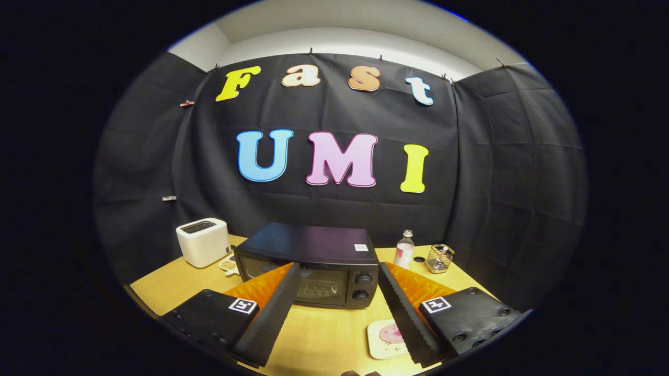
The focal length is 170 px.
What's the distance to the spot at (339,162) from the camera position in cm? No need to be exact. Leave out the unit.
85

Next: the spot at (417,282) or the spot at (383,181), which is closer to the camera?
spot at (417,282)

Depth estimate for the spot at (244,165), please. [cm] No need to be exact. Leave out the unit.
80

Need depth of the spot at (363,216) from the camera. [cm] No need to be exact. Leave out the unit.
89

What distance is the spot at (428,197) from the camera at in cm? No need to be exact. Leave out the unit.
92

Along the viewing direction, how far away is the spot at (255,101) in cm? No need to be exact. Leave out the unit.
77

